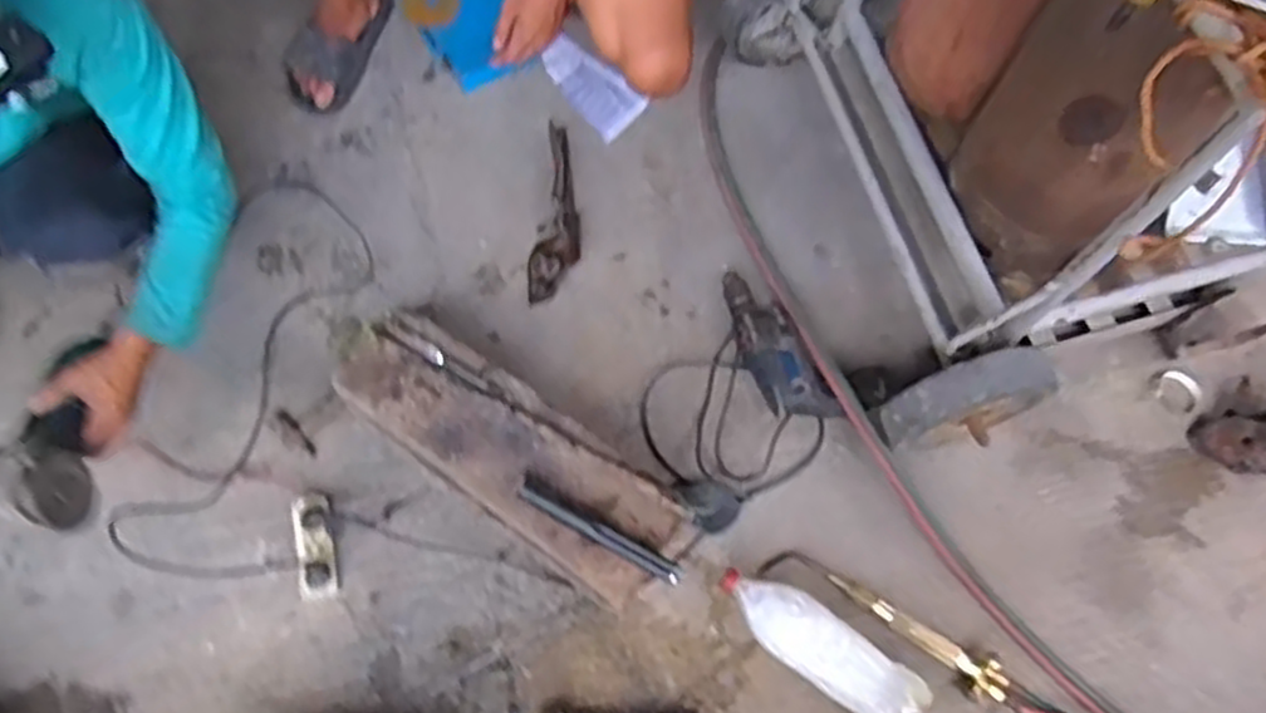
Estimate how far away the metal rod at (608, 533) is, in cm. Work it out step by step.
Edges: (521, 487), (680, 578)
Real size across the line of sight ≈ 22.7 cm
Size in pixels = sqrt((680 - 521)^2 + (578 - 487)^2) = 183 px
Focal length ≈ 900 px
Depth = focal length * real size / size in pixels = 900 * 22.7 / 183 = 111.6 cm
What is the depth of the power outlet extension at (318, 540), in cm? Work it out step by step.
Edges: (308, 493), (322, 600)
Real size across the line of sight ≈ 15.2 cm
Size in pixels = sqrt((322 - 308)^2 + (600 - 493)^2) = 108 px
Depth = focal length * real size / size in pixels = 900 * 15.2 / 108 = 126.7 cm
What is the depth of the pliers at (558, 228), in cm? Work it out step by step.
Edges: (561, 125), (533, 304)
Real size across the line of sight ≈ 29.0 cm
Size in pixels = sqrt((561 - 533)^2 + (304 - 125)^2) = 181 px
Depth = focal length * real size / size in pixels = 900 * 29.0 / 181 = 144.2 cm
